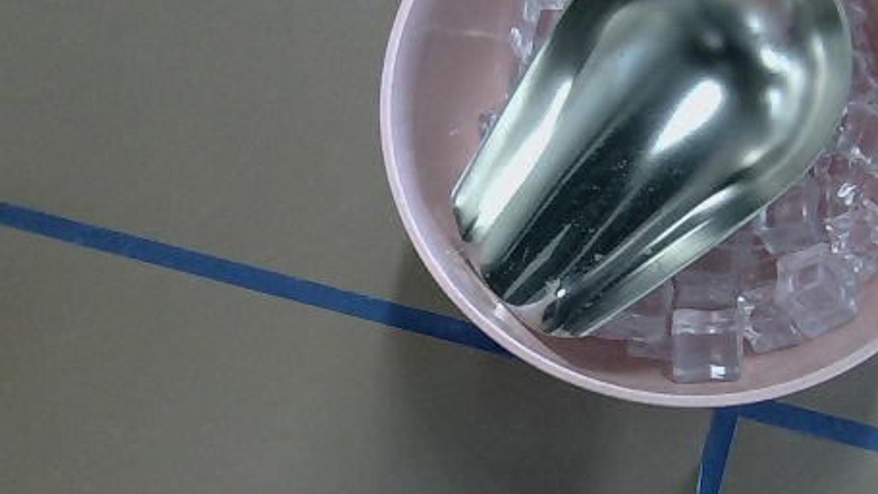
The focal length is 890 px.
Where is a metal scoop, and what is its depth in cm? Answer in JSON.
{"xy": [682, 95], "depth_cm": 30.0}
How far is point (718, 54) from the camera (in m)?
0.297
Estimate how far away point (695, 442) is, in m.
0.366
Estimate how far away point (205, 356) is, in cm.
38.1
